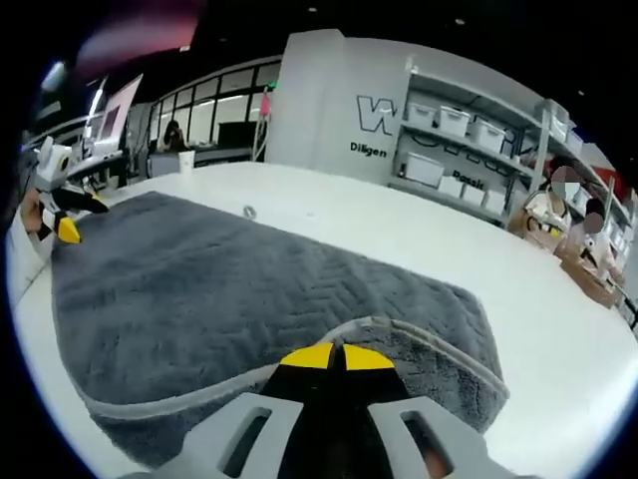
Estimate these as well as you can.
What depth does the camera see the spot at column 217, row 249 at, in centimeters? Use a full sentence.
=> The spot at column 217, row 249 lies at roughly 22.6 cm from the camera.
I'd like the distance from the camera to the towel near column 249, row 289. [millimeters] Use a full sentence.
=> Relative to the camera, the towel near column 249, row 289 sits at a depth of 180 mm.
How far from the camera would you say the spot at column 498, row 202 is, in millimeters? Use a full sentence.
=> From the lens, the spot at column 498, row 202 is about 1709 mm away.
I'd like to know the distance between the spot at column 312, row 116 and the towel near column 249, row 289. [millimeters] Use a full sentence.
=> The 3D distance between the spot at column 312, row 116 and the towel near column 249, row 289 comes to 2773 mm.
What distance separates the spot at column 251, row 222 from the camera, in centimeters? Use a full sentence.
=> The range from the camera to the spot at column 251, row 222 is 31.3 cm.
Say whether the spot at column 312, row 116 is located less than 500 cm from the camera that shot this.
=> yep
